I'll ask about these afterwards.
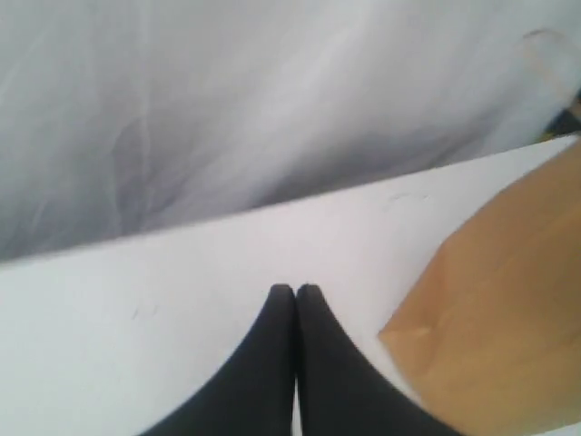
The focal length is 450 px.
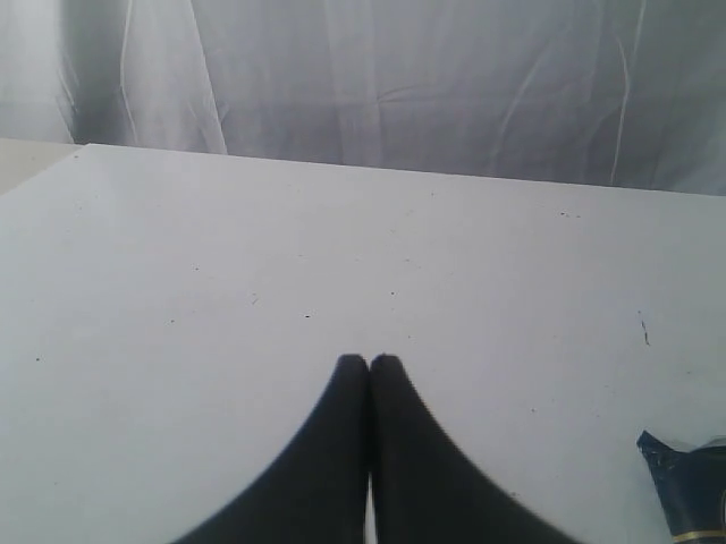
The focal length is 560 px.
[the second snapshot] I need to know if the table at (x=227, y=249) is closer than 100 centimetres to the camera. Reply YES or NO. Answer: YES
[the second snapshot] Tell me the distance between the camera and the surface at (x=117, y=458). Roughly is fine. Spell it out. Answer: thirty-seven centimetres
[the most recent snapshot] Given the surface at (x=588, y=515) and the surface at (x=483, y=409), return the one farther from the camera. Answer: the surface at (x=483, y=409)
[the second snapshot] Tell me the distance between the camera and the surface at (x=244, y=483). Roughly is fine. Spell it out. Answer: thirty-six centimetres
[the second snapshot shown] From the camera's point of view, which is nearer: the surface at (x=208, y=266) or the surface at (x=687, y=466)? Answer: the surface at (x=687, y=466)
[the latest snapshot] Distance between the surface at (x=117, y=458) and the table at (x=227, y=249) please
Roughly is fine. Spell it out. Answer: twenty-six centimetres
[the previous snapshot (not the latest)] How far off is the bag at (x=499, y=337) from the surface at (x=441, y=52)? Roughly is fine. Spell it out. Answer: thirty-eight centimetres
